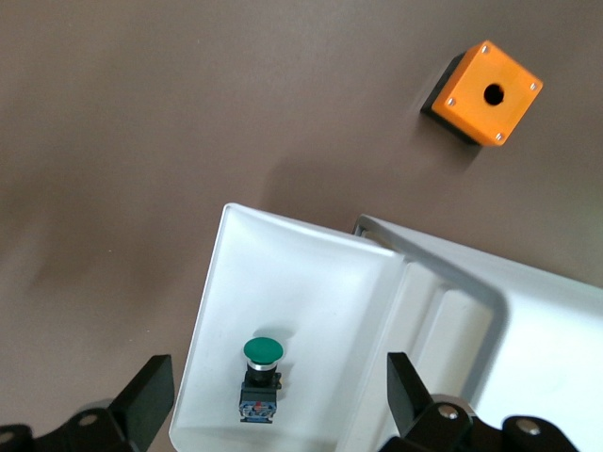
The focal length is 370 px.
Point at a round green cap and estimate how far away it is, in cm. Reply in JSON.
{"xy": [262, 350], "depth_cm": 34.9}
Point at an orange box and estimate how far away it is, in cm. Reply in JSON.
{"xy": [484, 91], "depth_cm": 36.0}
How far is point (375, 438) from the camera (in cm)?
30.9
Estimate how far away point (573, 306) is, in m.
0.205
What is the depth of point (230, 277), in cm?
35.3
